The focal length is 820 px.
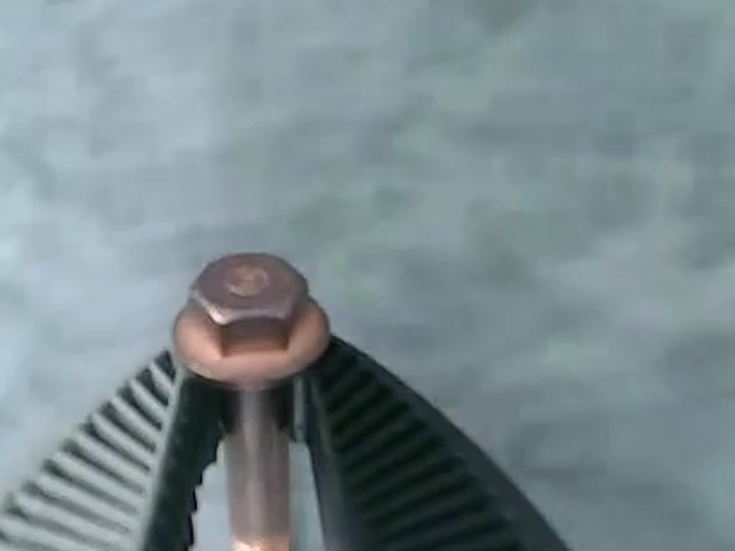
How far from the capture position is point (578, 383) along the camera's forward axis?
145 mm

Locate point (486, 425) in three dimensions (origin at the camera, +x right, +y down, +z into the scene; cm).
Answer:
(2.1, 2.6, 14.6)

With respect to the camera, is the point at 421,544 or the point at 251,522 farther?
the point at 251,522

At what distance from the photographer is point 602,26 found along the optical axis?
0.137 m

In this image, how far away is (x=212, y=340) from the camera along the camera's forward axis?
0.109 metres

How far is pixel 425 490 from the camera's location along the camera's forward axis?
0.094m

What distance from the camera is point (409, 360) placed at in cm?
14.3

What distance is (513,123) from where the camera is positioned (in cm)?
13.7

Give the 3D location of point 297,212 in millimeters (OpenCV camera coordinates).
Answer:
(-12, -11, 136)

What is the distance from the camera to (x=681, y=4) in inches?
5.39

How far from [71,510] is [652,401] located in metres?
0.100

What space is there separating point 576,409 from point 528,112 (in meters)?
0.051

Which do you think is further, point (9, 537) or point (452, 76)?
point (452, 76)

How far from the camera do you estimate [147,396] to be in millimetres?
107

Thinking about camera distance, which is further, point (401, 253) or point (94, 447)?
point (401, 253)

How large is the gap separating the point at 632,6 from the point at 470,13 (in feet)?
0.087

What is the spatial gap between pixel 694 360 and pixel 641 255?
2.0cm
